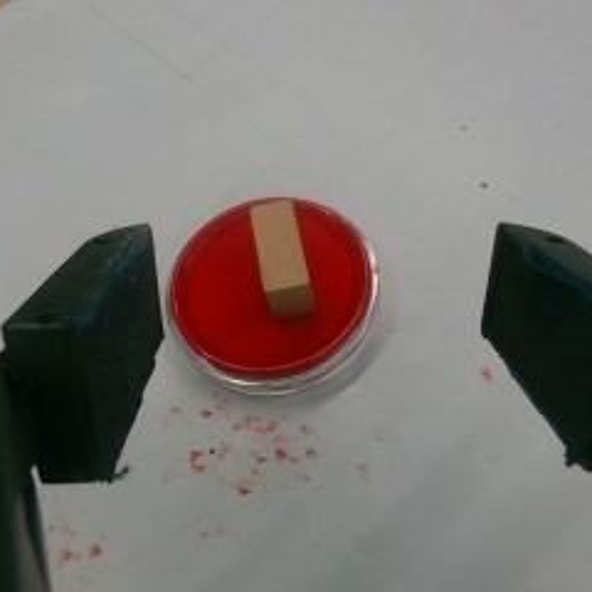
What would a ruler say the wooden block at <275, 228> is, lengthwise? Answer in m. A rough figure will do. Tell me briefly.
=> Approximately 0.04 metres.
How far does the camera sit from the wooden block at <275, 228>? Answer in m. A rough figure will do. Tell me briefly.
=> Depth: 0.18 metres.
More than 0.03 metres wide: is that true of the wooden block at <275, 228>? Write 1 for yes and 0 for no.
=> 0
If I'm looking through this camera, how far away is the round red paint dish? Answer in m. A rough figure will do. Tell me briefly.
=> Depth: 0.19 metres.
